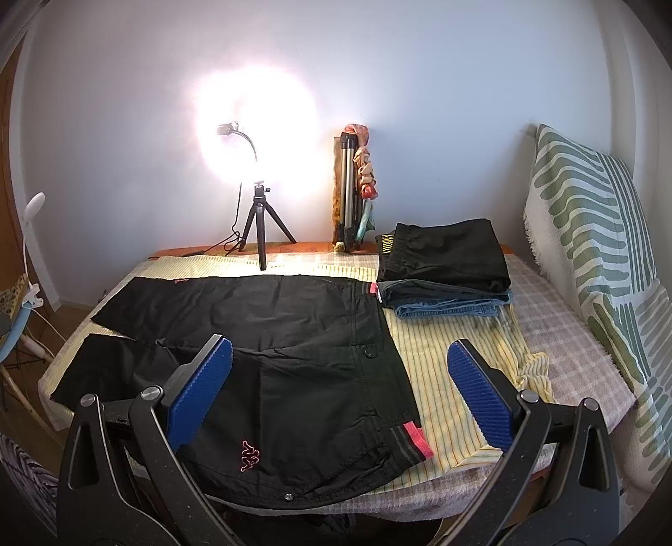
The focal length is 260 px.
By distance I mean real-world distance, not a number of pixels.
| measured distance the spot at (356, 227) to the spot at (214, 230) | 42.6 cm |
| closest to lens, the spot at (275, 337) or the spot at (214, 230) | The spot at (275, 337) |
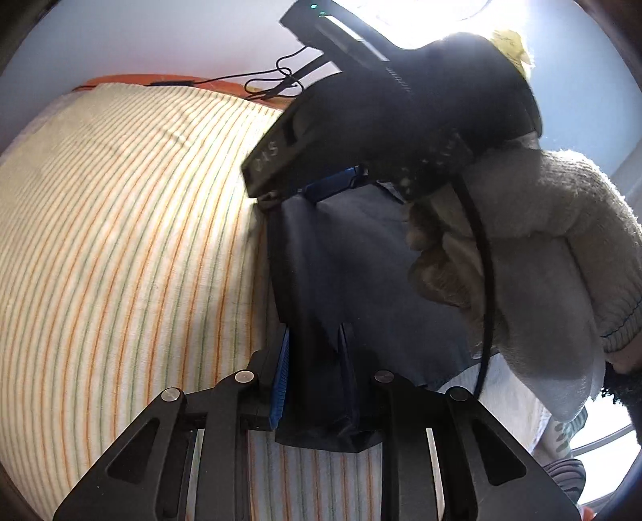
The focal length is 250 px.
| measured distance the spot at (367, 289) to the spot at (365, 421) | 11.8 cm |
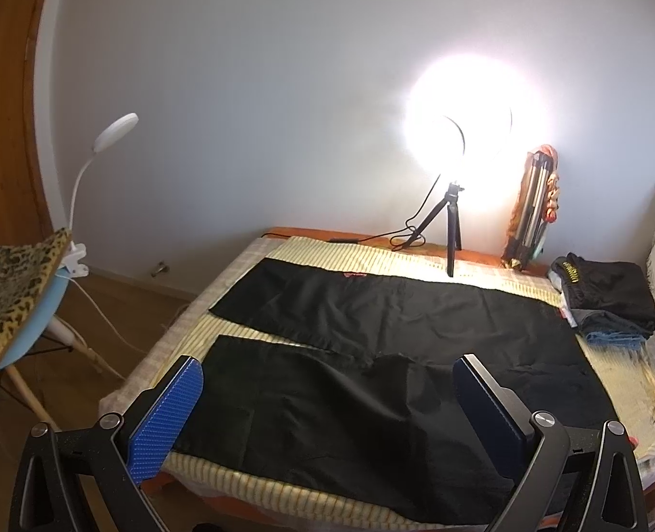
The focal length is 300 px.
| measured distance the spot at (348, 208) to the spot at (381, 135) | 20.5 cm |
